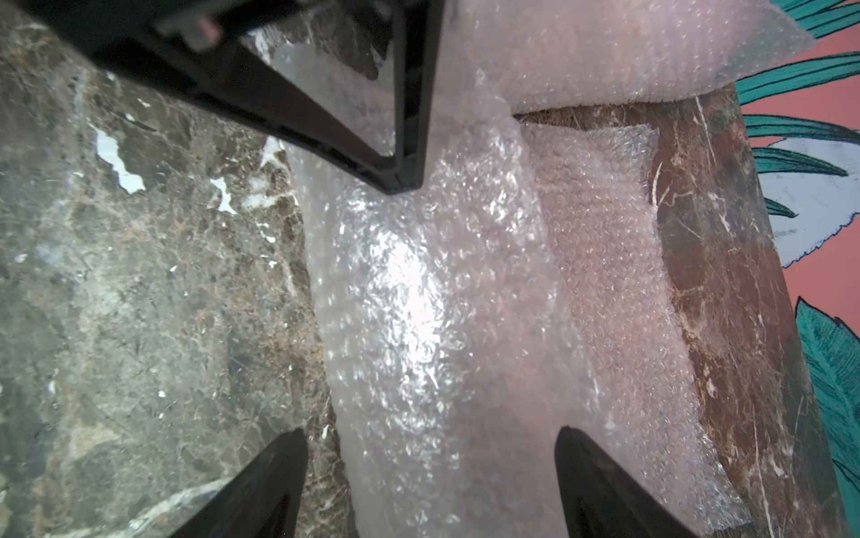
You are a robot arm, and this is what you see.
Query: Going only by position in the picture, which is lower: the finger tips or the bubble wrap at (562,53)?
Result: the finger tips
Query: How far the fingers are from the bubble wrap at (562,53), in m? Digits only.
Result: 0.194
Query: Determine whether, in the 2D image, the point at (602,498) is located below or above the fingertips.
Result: below
